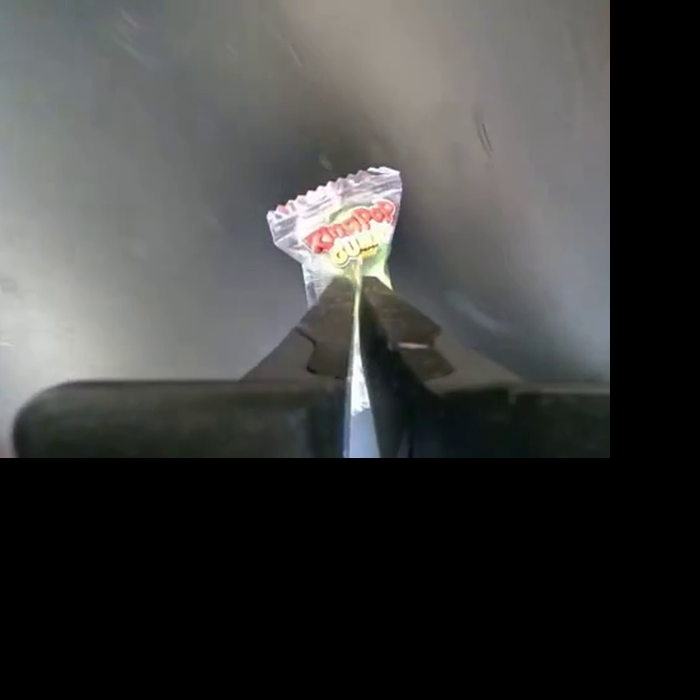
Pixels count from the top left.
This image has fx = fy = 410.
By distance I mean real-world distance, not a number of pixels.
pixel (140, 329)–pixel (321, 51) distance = 11.5 cm
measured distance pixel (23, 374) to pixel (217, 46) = 14.3 cm
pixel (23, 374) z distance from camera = 16.1 cm
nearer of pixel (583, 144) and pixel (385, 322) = pixel (385, 322)
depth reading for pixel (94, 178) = 14.2 cm
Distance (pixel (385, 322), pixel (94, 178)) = 11.3 cm
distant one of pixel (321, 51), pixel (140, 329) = pixel (140, 329)
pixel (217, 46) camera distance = 12.9 cm
